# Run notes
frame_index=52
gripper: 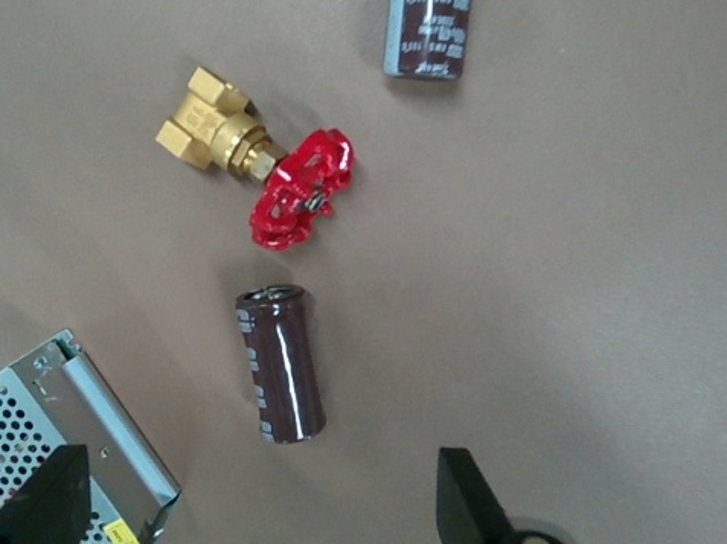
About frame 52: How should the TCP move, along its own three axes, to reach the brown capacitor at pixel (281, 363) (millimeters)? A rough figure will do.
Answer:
Travel 2 mm right, 13 mm up and 75 mm forward.
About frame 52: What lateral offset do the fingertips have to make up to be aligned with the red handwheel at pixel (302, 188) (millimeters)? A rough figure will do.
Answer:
11 mm right or so.
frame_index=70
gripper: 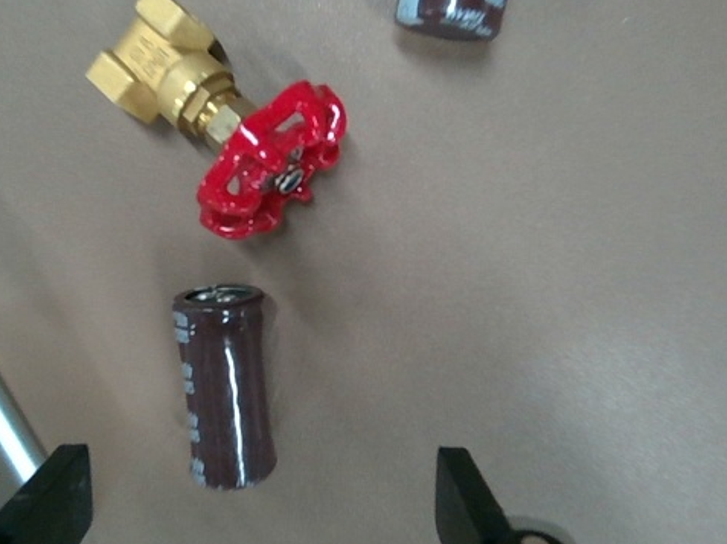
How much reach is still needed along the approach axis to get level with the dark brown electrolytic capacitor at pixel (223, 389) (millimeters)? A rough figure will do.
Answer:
19 mm.
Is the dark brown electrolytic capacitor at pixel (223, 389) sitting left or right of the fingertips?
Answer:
Hmm, left.
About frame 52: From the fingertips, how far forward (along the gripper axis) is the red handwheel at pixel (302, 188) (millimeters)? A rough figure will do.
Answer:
It's 51 mm.
